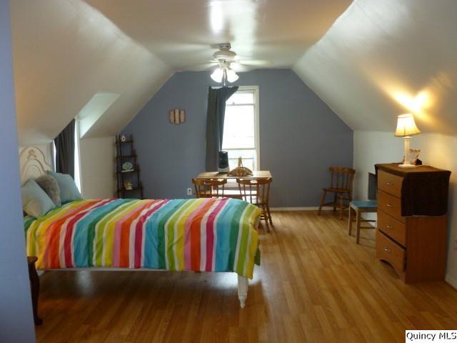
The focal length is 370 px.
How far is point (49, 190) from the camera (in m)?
3.468
